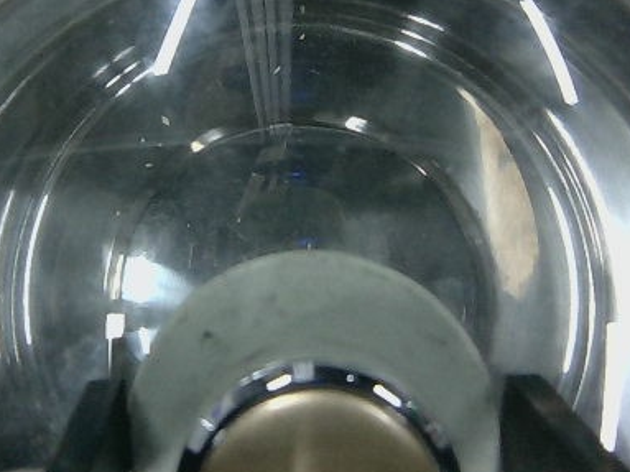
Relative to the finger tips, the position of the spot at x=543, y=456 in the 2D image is lower.
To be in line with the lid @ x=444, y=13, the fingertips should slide 0.037 m to the right.
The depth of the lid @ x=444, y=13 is 0.198 m.
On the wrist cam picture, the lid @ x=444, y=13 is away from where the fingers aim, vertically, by 0.085 m up.
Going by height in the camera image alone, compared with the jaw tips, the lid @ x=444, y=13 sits higher.
